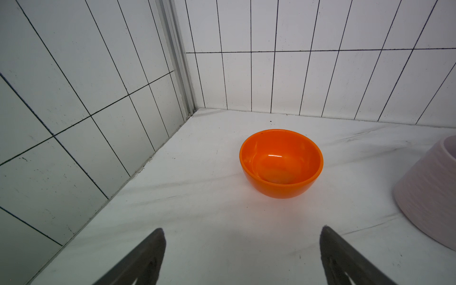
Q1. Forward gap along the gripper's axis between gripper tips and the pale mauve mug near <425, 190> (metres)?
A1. About 0.074m.

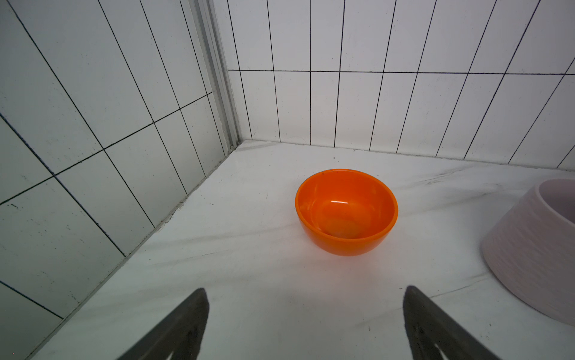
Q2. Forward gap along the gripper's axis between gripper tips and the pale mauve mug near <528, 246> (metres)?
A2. About 0.072m.

